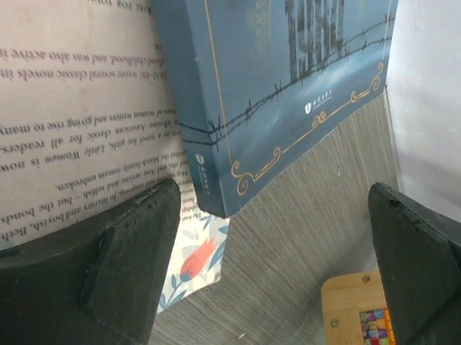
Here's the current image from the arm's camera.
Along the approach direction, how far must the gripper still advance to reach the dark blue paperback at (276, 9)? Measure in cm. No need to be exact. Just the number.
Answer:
4
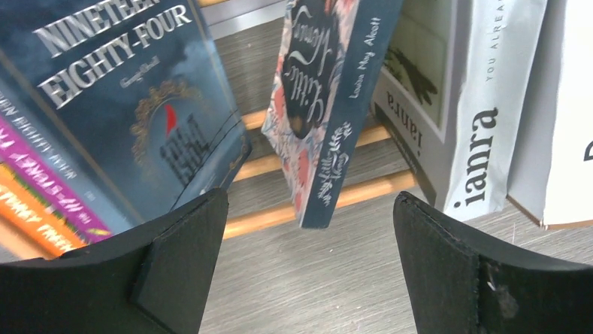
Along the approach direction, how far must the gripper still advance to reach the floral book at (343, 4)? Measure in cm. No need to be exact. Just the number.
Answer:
8
